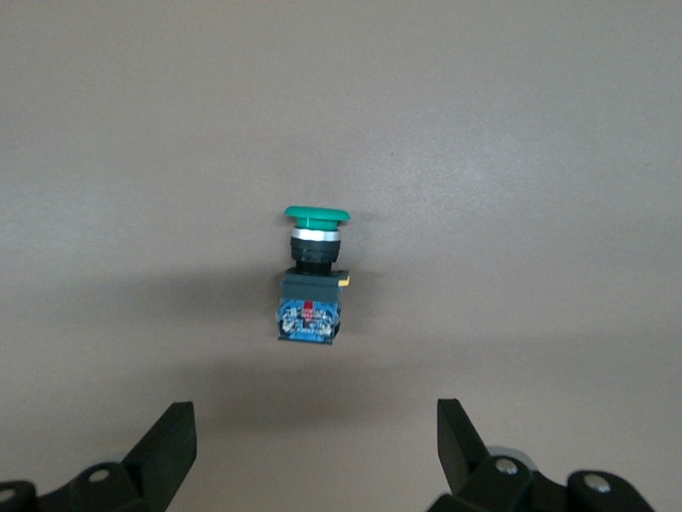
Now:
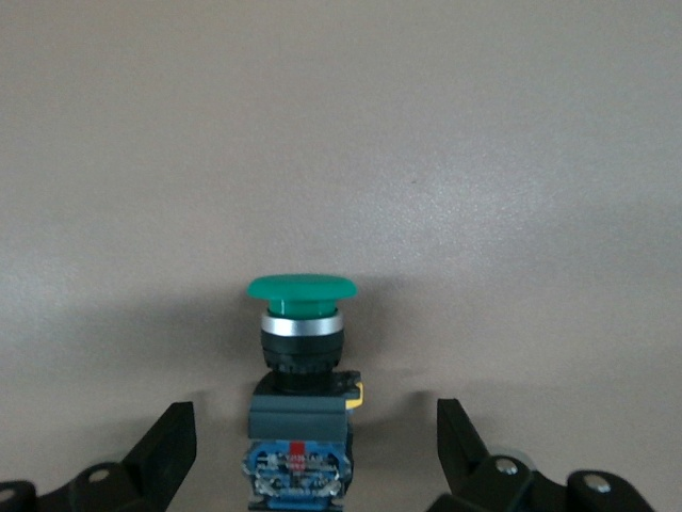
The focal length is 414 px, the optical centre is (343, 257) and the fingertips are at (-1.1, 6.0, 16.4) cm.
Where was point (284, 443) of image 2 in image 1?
[301, 302]
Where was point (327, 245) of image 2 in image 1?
[334, 190]
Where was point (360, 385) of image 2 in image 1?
[348, 275]
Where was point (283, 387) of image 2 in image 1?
[302, 271]
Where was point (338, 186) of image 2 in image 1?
[343, 152]
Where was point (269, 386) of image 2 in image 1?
[293, 271]
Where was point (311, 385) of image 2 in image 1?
[319, 272]
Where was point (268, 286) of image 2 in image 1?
[297, 210]
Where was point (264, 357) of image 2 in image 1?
[292, 254]
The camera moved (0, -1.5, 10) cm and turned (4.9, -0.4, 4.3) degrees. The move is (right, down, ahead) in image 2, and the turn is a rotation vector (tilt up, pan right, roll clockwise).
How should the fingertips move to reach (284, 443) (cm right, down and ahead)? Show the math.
In image 1: (301, 302)
Lens distortion: small
Without the rotation = (301, 302) rotated by (-4.9, 0.4, -4.3) degrees = (308, 341)
Shift in y = 341 - 443 = -102 px
Pixels from centre = 341 - 257 = 84 px
Depth = (focal length * move down - pixels from centre * move ahead) / shift = (414 * (-1.5) - 84 * 10) / (-102) = (-621 - 840) / (-102) = -1461 / (-102) = 14.3 cm
Right of the camera = (x - centre x) * depth / focal length = (284 - 343) * 14.3 / 414 = -2.0 cm
Down from the camera = (y - centre y) * depth / focal length = (443 - 257) * 14.3 / 414 = 6.4 cm
From the fingertips = (right, down, depth) - fingertips = (-2.0, 6.4, 14.3) - (-1.1, 6.0, 16.4) = (-0.9, 0.4, -2.1) cm
Is that point where the fingertips would close? yes
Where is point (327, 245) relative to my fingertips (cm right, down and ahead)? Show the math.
In image 1: (334, 190)
Lens distortion: small, but the shift is too small to rely on once the turn is undone
Estimated depth ≈ 16.3 cm
Right of the camera = (x - centre x) * depth / focal length = (327 - 343) * 16.3 / 414 = -0.6 cm
Down from the camera = (y - centre y) * depth / focal length = (245 - 257) * 16.3 / 414 = -0.5 cm
From the fingertips = (right, down, depth) - fingertips = (-0.6, -0.5, 16.3) - (-1.1, 6.0, 16.4) = (0.5, -6.5, -0.1) cm
Is that point where the fingertips would close? no
